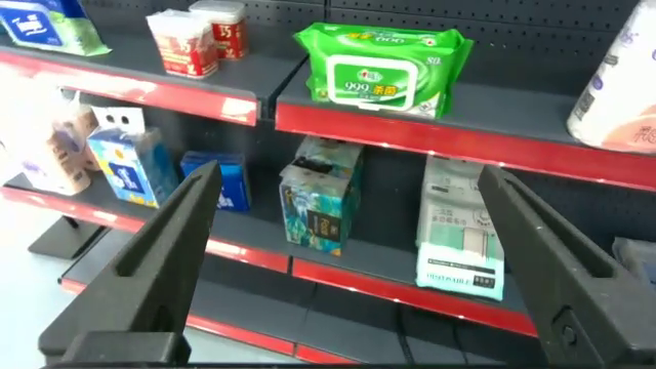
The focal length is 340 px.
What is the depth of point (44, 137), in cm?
77.6
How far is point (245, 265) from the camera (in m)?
1.125
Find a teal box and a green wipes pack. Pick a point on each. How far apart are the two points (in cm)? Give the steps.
Teal box: pixel (130, 154), depth ≈ 73.2 cm
Green wipes pack: pixel (383, 68), depth ≈ 41.7 cm
Difference in the image plane ≈ 50.6 cm
Depth difference = 73.2 − 41.7 = 31.5 cm
Total distance = √(difference in the image plane² + depth difference²) = √(50.6² + 31.5²) = 59.6 cm
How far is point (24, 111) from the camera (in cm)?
77.6
